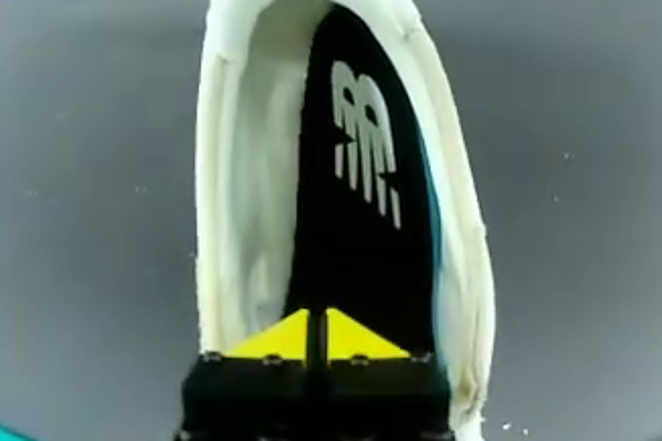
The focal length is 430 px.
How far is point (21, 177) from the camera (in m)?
0.216
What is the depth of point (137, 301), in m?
0.206
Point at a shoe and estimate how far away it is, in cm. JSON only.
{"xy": [346, 88], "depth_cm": 14.7}
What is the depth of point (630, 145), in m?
0.188
